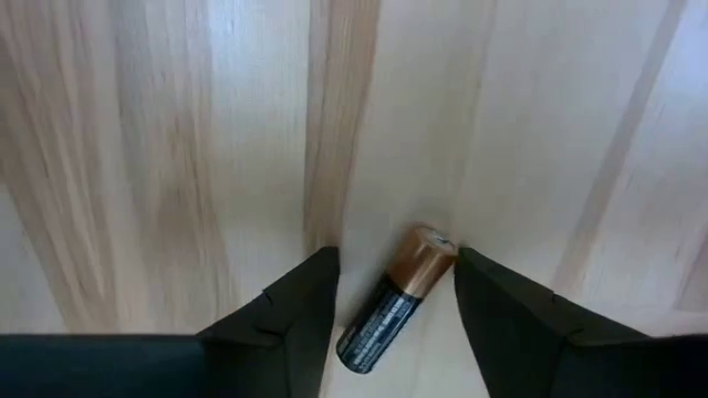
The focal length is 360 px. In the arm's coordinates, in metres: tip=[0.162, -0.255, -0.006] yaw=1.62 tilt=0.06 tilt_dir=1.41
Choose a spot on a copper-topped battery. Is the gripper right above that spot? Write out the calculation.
Copper-topped battery: at (395, 300)
Going straight down, the gripper lands at: (390, 265)
Offset right in the image ≈ 0.000 m
Offset up in the image ≈ -0.007 m
Image right, in the arm's axes = (cos(yaw), sin(yaw)) = (cos(1.62), sin(1.62)) = (-0.049, 0.999)
Image up, in the arm's axes = (-sin(yaw), cos(yaw)) = (-0.999, -0.049)
Move = offset right × image right + offset up × image up = 0.000 × (-0.049, 0.999) + (-0.007) × (-0.999, -0.049) = (0.007, 0.000) m
Target = tip + move = (0.162, -0.255) + (0.007, 0.000) = (0.169, -0.255) m
Distance to move = √(0.007² + 0.000²) = 0.007 m
Lined up (within 0.02 m)? 0.007 < 0.02, so yes
